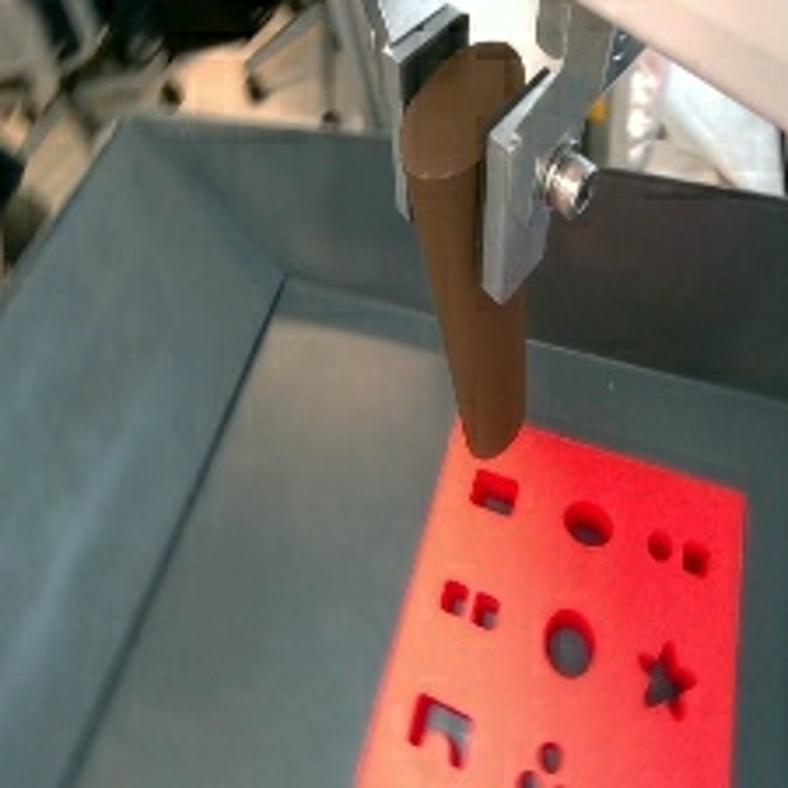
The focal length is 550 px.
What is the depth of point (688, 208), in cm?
42.5
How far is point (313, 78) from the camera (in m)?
1.859
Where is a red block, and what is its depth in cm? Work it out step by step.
Pixel: (572, 611)
Opposite edges: (409, 605), (738, 621)
Span in pixels = √((738 − 409)² + (621 − 605)²) = 329 px
Actual span ≈ 23.5 cm
Depth = focal length × actual span ÷ span in pixels = 550 × 23.5 ÷ 329 = 39.3 cm
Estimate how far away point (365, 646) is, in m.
0.459
